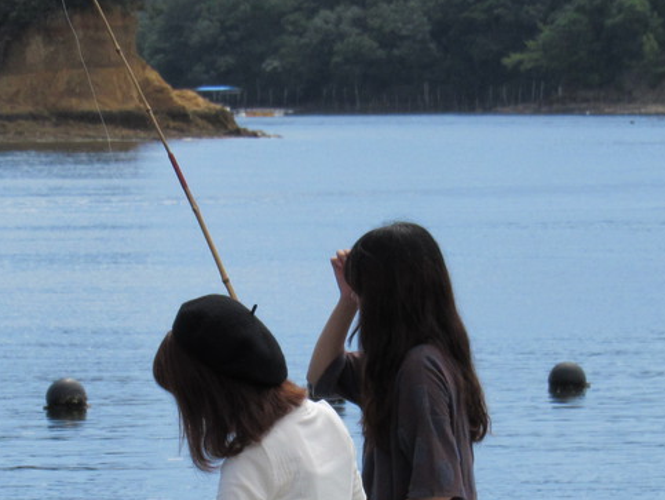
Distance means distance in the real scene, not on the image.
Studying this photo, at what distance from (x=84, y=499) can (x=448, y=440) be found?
14615 mm

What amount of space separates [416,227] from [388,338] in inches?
16.0

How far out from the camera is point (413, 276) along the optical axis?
6.37m

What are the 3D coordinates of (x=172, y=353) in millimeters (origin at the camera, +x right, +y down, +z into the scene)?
(-419, 271, 5397)

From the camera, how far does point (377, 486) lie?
21.3 feet

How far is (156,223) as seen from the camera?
7225cm

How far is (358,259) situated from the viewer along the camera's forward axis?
6379 mm

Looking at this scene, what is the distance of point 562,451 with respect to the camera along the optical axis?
2364cm

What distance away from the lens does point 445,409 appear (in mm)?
6299

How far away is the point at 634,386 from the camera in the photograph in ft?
97.4

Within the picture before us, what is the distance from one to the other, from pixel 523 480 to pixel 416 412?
15.4 m

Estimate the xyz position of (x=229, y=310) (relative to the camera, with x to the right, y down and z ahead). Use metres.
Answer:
(-0.27, 0.16, 5.32)

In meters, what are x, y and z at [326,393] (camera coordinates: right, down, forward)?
(-0.02, 0.46, 6.61)

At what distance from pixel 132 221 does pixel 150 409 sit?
151 feet

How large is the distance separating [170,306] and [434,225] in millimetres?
25155

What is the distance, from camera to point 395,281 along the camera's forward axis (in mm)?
6369

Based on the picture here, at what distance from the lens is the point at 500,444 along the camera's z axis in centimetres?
2413

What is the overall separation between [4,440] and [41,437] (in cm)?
52
